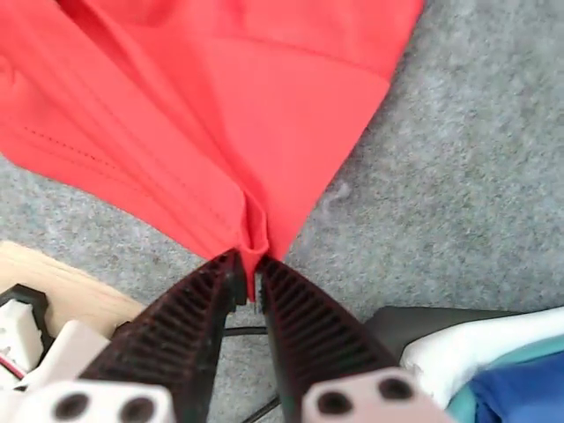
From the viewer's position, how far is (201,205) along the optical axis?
0.163 m

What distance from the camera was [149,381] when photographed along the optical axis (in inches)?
3.15

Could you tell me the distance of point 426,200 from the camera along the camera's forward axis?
7.59 inches

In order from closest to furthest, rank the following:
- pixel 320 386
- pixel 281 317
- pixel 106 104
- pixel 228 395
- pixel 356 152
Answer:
pixel 320 386 → pixel 281 317 → pixel 106 104 → pixel 356 152 → pixel 228 395

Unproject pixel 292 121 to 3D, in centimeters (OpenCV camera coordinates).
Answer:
(0.6, -3.4, 16.2)

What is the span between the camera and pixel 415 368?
0.187 meters

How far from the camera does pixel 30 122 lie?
160mm

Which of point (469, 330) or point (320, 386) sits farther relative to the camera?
point (469, 330)

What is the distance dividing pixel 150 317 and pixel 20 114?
4.48 inches

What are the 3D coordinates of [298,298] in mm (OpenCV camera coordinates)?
(6, 25, 109)

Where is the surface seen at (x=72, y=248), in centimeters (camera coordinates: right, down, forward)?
(-9.5, 2.0, 18.7)

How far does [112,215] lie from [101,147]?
0.035 m

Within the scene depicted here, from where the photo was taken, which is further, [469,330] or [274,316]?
[469,330]

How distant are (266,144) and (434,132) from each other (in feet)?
0.256

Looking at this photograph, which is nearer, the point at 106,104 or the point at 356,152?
the point at 106,104

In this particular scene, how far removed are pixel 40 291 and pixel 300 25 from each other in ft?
0.558

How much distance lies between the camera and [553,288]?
21.5cm

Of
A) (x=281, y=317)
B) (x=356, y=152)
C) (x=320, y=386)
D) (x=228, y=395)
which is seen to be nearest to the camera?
(x=320, y=386)

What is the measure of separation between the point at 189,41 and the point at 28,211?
0.104 metres

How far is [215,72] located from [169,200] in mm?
54

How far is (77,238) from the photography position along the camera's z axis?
185 millimetres

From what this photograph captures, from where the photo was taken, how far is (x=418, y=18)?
16.2cm

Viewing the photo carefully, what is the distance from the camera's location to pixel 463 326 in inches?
7.65
